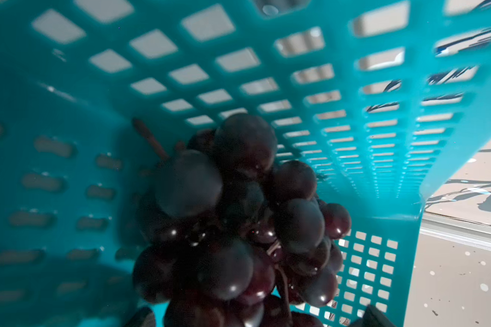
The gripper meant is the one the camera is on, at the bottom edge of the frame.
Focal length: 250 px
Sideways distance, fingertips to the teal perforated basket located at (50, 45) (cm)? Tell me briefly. 4.3 centimeters left, more or less.
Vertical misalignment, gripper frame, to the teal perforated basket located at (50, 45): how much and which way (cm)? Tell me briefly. Estimate: 8.6 centimeters up.
